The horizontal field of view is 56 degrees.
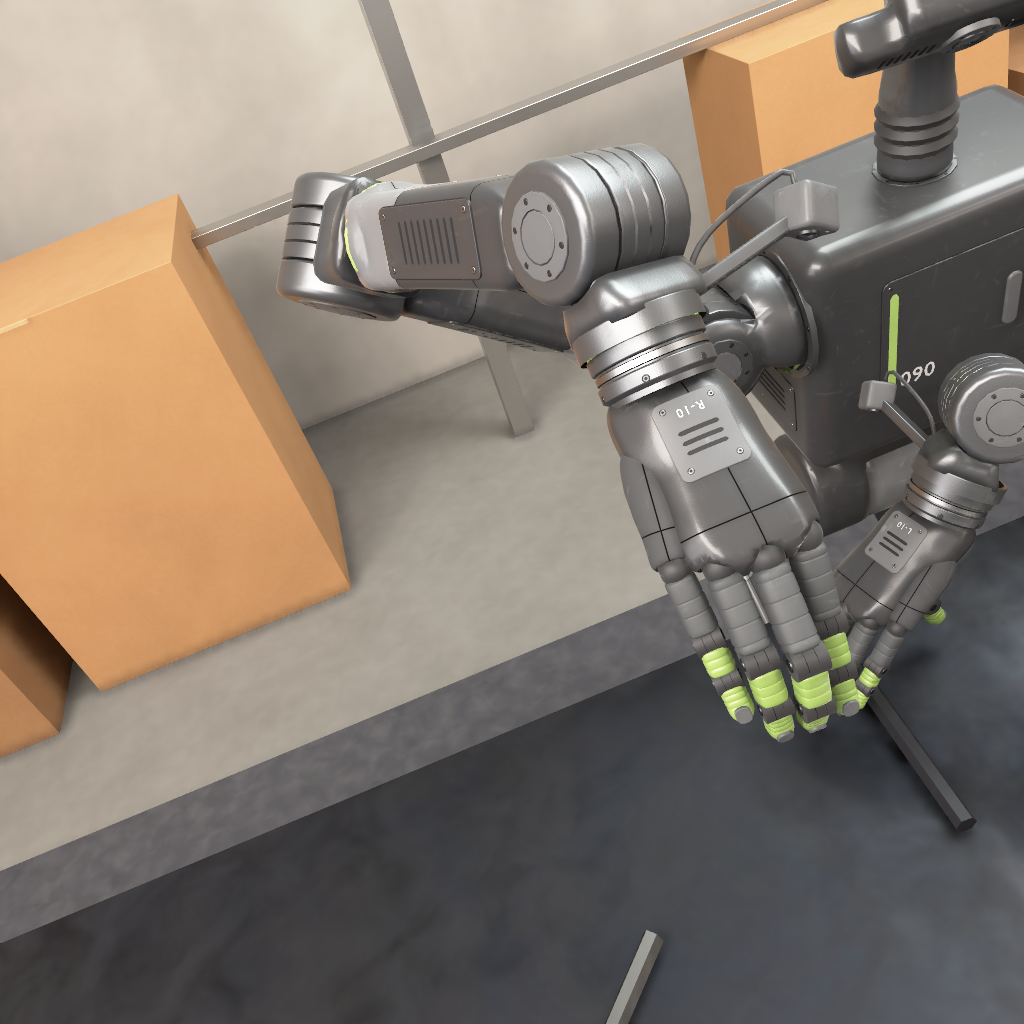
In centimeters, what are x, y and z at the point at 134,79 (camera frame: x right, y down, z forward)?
(-101.0, -115.8, 255.4)

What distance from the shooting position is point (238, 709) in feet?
7.473

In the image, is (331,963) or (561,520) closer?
(331,963)

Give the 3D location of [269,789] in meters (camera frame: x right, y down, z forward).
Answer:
(-0.519, 0.594, 2.044)

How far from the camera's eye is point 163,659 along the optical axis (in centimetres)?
247.3

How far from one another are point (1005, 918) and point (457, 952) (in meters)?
0.389

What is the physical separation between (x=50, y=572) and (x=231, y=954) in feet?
5.612

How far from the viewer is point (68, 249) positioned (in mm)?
2231

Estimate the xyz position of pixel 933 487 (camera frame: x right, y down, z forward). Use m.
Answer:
(0.303, -0.018, 0.687)

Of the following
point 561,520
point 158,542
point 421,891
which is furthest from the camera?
point 561,520

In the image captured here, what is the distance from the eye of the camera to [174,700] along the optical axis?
237.0 centimetres

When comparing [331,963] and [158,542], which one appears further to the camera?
[158,542]

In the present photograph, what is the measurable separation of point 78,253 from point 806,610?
7.151ft

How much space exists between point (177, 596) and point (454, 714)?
81.2cm

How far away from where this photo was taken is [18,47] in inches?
96.47

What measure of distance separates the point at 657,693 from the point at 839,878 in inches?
8.97

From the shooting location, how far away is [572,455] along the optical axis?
2.673 metres

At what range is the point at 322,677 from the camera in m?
2.278

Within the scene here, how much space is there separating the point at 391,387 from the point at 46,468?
1.332 meters

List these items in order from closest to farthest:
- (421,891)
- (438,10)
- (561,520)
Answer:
(421,891) → (561,520) → (438,10)

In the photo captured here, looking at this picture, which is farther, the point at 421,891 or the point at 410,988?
the point at 421,891

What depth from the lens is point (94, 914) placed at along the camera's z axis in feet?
2.824

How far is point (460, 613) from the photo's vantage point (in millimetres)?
2308
